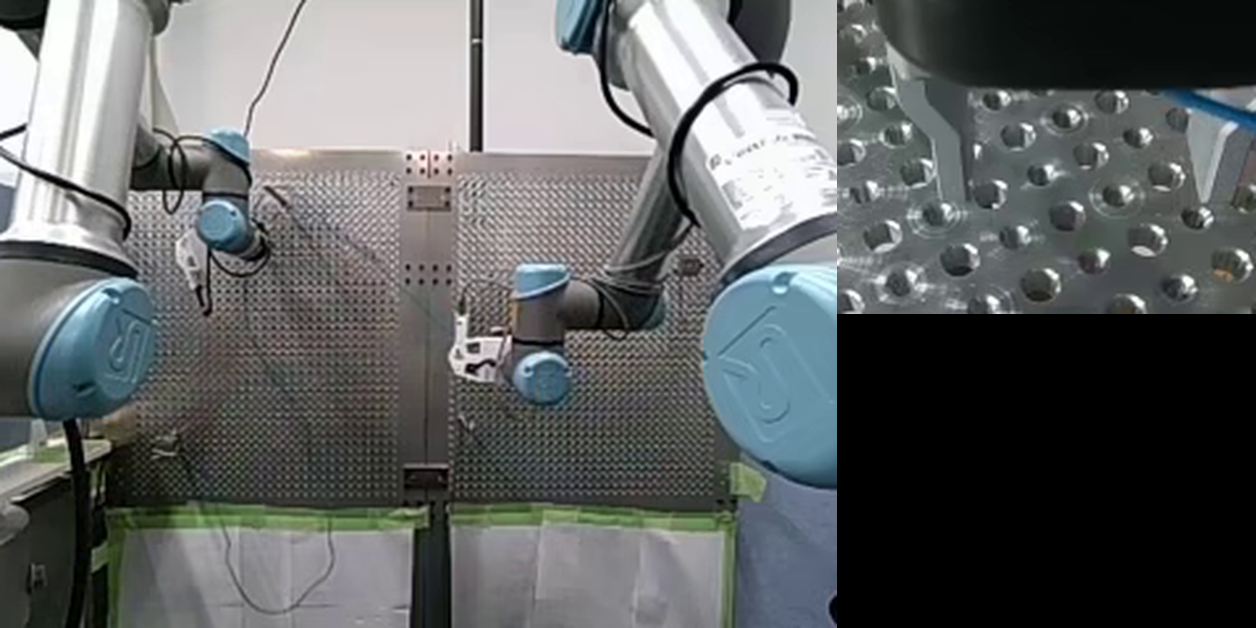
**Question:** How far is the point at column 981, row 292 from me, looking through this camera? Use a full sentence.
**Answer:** The distance from the camera to the point at column 981, row 292 is 174 millimeters.

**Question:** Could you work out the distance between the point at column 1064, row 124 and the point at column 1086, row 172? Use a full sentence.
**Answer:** The Euclidean distance from the point at column 1064, row 124 to the point at column 1086, row 172 measures 17 millimeters.

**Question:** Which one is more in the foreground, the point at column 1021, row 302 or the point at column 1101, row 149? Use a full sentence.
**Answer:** Depth-wise, of the point at column 1021, row 302 and the point at column 1101, row 149, the nearer is the point at column 1021, row 302.

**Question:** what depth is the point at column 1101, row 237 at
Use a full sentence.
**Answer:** In camera coordinates, the point at column 1101, row 237 has a depth of 184 millimeters.

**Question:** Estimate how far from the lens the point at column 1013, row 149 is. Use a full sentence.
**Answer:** The estimated depth of the point at column 1013, row 149 from the camera is 200 millimeters.

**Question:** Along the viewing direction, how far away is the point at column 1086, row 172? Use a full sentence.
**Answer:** From the lens, the point at column 1086, row 172 is about 196 millimeters away.

